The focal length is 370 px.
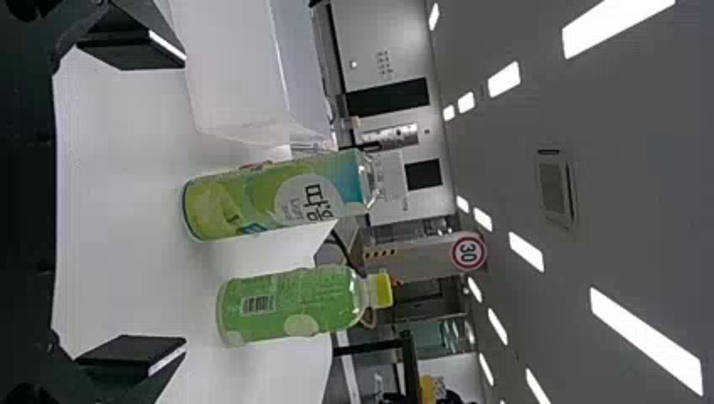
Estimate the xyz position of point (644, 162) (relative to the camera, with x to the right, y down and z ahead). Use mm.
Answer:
(1976, -266, 2545)

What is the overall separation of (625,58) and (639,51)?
0.442 ft

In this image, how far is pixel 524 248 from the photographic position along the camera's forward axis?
544.5cm

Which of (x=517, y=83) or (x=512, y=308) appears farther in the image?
(x=512, y=308)

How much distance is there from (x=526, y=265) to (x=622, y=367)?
2.275 m

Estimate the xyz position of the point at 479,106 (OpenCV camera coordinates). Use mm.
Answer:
(2147, -1727, 6736)

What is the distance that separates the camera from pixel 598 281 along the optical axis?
343.9 cm

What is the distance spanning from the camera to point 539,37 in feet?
12.565

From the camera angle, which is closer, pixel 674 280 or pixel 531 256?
pixel 674 280

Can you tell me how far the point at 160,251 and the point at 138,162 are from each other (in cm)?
7.8

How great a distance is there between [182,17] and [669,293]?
10.666ft

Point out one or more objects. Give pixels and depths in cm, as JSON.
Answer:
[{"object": "round sign", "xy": [467, 253], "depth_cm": 480.1}, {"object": "yellow-capped green bottle", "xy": [290, 305], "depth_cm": 34.8}]

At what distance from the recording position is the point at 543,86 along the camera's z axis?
3.954 m

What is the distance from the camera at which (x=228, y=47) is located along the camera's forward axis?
394mm

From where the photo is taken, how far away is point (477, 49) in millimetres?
6249

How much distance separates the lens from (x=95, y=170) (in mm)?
262

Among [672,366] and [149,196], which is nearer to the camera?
[149,196]

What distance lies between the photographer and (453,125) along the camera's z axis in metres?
9.412
